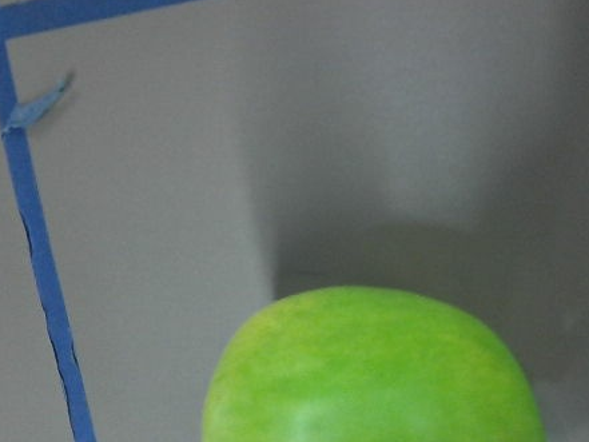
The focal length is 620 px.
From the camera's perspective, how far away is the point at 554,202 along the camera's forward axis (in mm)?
152

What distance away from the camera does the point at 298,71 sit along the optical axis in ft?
0.551

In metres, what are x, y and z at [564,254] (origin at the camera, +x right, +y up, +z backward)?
(0.068, -0.008, -0.154)

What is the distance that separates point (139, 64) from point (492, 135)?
101 millimetres

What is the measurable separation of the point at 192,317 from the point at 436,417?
9.6cm

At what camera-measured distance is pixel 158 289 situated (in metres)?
0.197

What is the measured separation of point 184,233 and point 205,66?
49 millimetres

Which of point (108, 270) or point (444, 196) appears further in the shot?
point (108, 270)

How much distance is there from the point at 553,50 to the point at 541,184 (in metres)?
0.032

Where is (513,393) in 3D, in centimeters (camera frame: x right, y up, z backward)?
(4.8, -3.7, -13.1)

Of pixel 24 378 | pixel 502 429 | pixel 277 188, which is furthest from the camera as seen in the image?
pixel 24 378

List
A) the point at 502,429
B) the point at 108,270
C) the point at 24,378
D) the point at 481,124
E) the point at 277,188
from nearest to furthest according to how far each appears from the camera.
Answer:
the point at 502,429, the point at 481,124, the point at 277,188, the point at 108,270, the point at 24,378

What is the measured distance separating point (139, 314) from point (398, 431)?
108 mm

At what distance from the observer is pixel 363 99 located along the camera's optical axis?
16.3 cm

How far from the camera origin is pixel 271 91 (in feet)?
0.562

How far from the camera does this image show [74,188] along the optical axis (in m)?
0.200

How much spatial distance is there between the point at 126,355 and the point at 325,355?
0.331ft

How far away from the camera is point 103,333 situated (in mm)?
208

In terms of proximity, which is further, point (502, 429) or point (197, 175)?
point (197, 175)

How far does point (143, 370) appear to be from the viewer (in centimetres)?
20.5

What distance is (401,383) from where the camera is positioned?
0.124m

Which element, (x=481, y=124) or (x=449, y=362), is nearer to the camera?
(x=449, y=362)

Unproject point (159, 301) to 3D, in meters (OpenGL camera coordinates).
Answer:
(-0.043, -0.025, -0.198)
